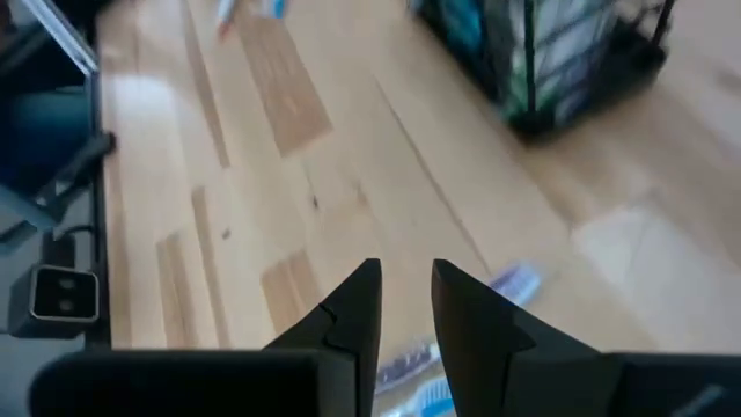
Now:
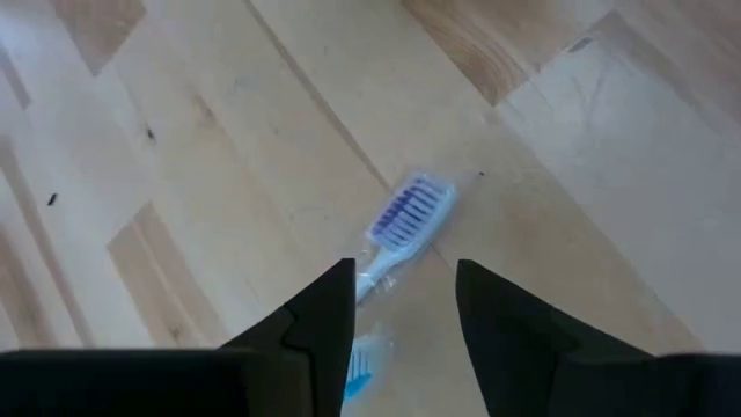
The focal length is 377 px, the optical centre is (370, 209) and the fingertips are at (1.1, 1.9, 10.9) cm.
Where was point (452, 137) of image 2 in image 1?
[540, 245]
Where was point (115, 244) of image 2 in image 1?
[267, 274]
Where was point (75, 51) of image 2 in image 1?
[273, 140]
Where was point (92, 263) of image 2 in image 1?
[244, 286]
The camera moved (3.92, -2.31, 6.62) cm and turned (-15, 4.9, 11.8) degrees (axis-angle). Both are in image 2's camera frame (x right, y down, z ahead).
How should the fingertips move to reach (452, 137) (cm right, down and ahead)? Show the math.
Match in image 1: (540, 245)
Lens distortion: small
Corrected for the turn = (540, 245) rotated by (15, -4.9, -11.8) degrees = (499, 115)
Disparity in x = 499 − 452 = 47 px
Pixels from centre = 499 − 370 = 129 px
Depth = (focal length × move right − pixels from centre × move ahead) ÷ disparity = (377 × 3.92 − 129 × 6.62) ÷ 47 = (1477.84 − 853.98) ÷ 47 = 623.86 ÷ 47 = 13.3 cm
Right of the camera = (x − centre x) × depth ÷ focal length = (452 − 370) × 13.3 ÷ 377 = 2.9 cm
Down from the camera = (y − centre y) × depth ÷ focal length = (137 − 209) × 13.3 ÷ 377 = -2.5 cm
From the fingertips = (right, down, depth) − fingertips = (2.9, -2.5, 13.3) − (1.1, 1.9, 10.9) = (1.8, -4.4, 2.4) cm
Would closing now pinch that exact spot? no
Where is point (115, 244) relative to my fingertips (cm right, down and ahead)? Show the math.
Match in image 1: (267, 274)
Lens distortion: small
Corrected for the turn = (267, 274) rotated by (15, -4.9, -11.8) degrees = (239, 199)
Disparity in x = 239 − 115 = 124 px
Pixels from centre = 239 − 370 = -131 px
Depth = (focal length × move right − pixels from centre × move ahead) ÷ disparity = (377 × 3.92 − (-131) × 6.62) ÷ 124 = (1477.84 − (-867.22)) ÷ 124 = 2345.06 ÷ 124 = 18.9 cm
Right of the camera ≈ -12.9 cm
Down from the camera ≈ 1.8 cm
From the fingertips = (right, down, depth) − fingertips = (-12.9, 1.8, 18.9) − (1.1, 1.9, 10.9) = (-14.0, -0.1, 8.0) cm
Would closing now pinch that exact spot? no
